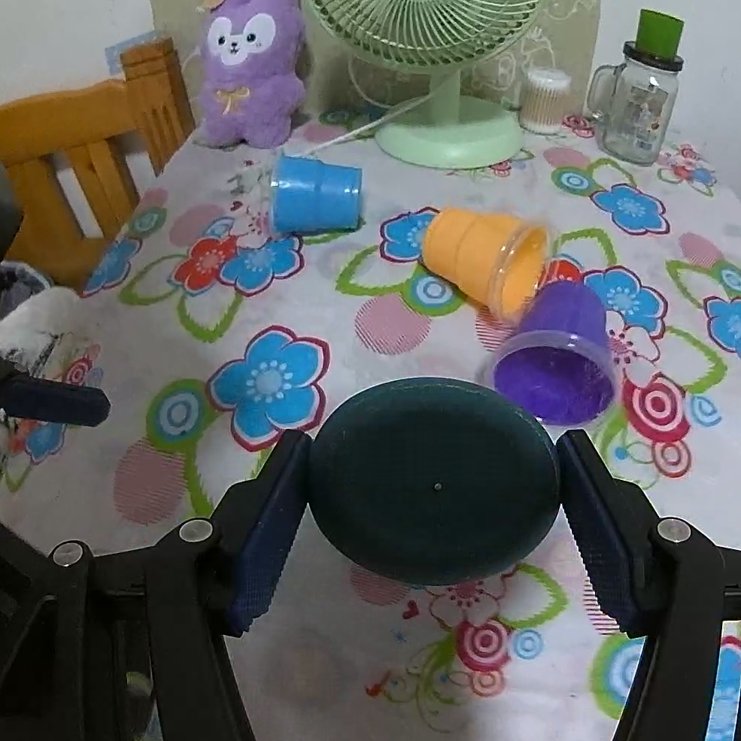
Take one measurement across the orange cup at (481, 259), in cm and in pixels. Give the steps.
Physical size: about 6.4 cm
Edge pixels: (469, 300), (496, 212)
Size in the image = sqrt((496 - 469)^2 + (300 - 212)^2) = 92 px
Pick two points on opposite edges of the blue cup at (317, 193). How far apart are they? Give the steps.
Physical size: about 6.4 cm
Edge pixels: (316, 234), (318, 159)
Size in the image = sqrt((318 - 316)^2 + (234 - 159)^2) = 75 px
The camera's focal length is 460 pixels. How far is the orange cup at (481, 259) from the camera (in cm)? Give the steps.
Depth = focal length * physical size / size in the image = 460 * 6.4 / 92 = 32.0 cm
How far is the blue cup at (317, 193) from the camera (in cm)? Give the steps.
Depth = focal length * physical size / size in the image = 460 * 6.4 / 75 = 39.3 cm
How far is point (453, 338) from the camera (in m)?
0.323
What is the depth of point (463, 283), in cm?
32.2
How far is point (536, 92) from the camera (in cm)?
50.8
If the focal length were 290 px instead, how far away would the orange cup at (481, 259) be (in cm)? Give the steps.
Depth = focal length * physical size / size in the image = 290 * 6.4 / 92 = 20.2 cm
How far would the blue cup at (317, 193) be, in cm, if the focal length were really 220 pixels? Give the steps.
Depth = focal length * physical size / size in the image = 220 * 6.4 / 75 = 18.8 cm
